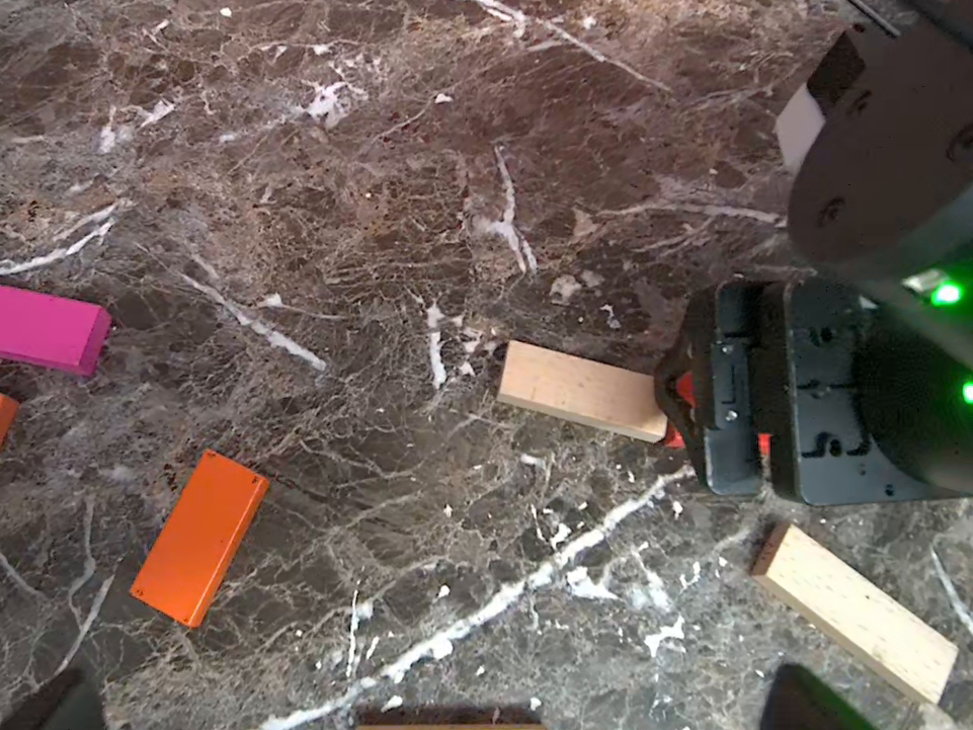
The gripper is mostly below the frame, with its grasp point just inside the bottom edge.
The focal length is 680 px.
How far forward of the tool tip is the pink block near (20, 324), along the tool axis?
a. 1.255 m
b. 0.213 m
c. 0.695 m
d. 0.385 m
b
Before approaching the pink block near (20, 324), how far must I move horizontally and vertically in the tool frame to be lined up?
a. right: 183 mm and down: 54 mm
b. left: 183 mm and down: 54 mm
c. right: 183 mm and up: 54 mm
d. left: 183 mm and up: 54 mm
b
